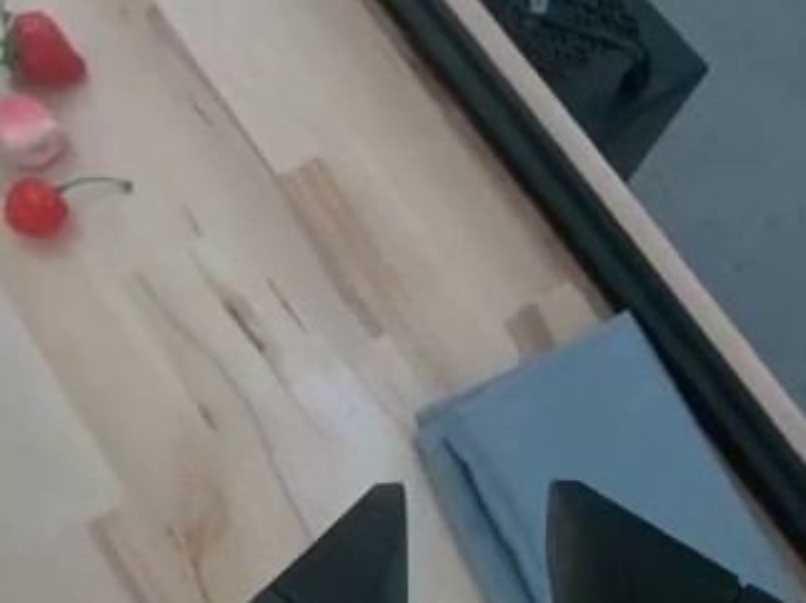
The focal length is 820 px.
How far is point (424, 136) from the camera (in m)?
0.397
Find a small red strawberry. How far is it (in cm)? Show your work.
Pixel: (38, 56)
Opposite edges: (12, 82), (42, 13)
Apparent size = sqrt((42 - 12)**2 + (82 - 13)**2) = 75 px
Physical size ~ 3.5 cm
Depth = focal length * physical size / apparent size = 820 * 3.5 / 75 = 38.3 cm
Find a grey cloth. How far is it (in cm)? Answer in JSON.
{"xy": [579, 419], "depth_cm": 34.5}
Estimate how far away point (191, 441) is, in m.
0.348
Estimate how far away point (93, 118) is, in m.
0.383
